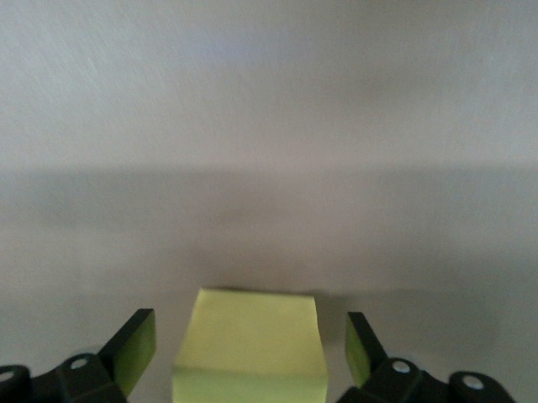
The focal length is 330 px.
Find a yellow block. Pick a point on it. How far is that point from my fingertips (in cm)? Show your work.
Where the fingertips would meet: pixel (251, 328), depth ~ 16.4 cm
Yellow block: pixel (249, 348), depth ~ 13.5 cm
Ahead = object depth - fingertip depth = 13.5 - 16.4 = -2.9 cm
Right of the fingertips ~ 0.1 cm
Down from the fingertips ~ -0.2 cm
Straight-line distance = sqrt(ahead**2 + right**2 + down**2) = sqrt((-2.9)**2 + 0.1**2 + (-0.2)**2) = 2.9 cm
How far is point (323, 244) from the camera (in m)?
0.169
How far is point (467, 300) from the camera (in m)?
0.175
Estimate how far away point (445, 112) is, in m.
0.153
